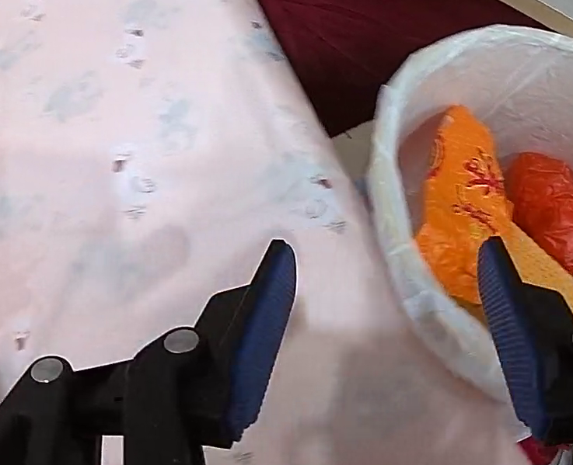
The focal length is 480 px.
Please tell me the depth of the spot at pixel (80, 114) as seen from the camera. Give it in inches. 9.8 in or so.
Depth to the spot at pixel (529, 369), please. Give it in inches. Estimated at 3.0 in.
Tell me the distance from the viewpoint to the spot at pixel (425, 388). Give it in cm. That's 20.0 cm.
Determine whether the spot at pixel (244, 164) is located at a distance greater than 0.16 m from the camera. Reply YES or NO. YES
